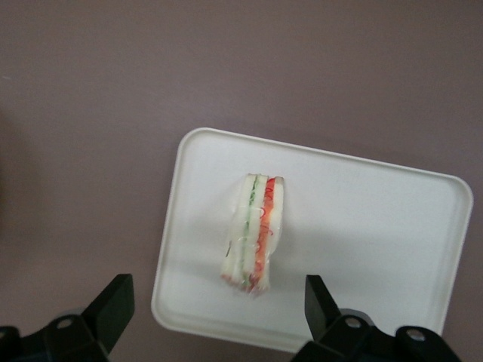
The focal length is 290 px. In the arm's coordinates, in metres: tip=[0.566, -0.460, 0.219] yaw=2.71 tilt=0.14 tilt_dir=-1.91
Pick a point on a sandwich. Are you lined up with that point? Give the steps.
Sandwich: pixel (256, 234)
Where the gripper would land: (234, 226)
Gap right in the image ≈ 0.025 m
Gap up in the image ≈ -0.006 m
Image right, in the arm's axes = (cos(yaw), sin(yaw)) = (cos(2.71), sin(2.71)) = (-0.908, 0.418)
Image up, in the arm's axes = (-sin(yaw), cos(yaw)) = (-0.418, -0.908)
Move = gap right × image right + gap up × image up = 0.025 × (-0.908, 0.418) + (-0.006) × (-0.418, -0.908) = (-0.020, 0.016) m
Target = tip + move = (0.566, -0.460) + (-0.020, 0.016) = (0.546, -0.444) m
Distance to move = √((-0.020)² + 0.016²) = 0.026 m
Lined up (within 0.02 m)? 0.026 ≥ 0.02, so no
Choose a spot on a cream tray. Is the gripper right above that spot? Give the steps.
Cream tray: pixel (363, 226)
Where the gripper would land: (234, 226)
Gap right in the image ≈ 0.168 m
Gap up in the image ≈ -0.011 m
Image right, in the arm's axes = (cos(yaw), sin(yaw)) = (cos(2.71), sin(2.71)) = (-0.908, 0.418)
Image up, in the arm's axes = (-sin(yaw), cos(yaw)) = (-0.418, -0.908)
Move = gap right × image right + gap up × image up = 0.168 × (-0.908, 0.418) + (-0.011) × (-0.418, -0.908) = (-0.148, 0.080) m
Target = tip + move = (0.566, -0.460) + (-0.148, 0.080) = (0.418, -0.380) m
Distance to move = √((-0.148)² + 0.080²) = 0.168 m
Lined up (within 0.02 m)? 0.168 ≥ 0.02, so no
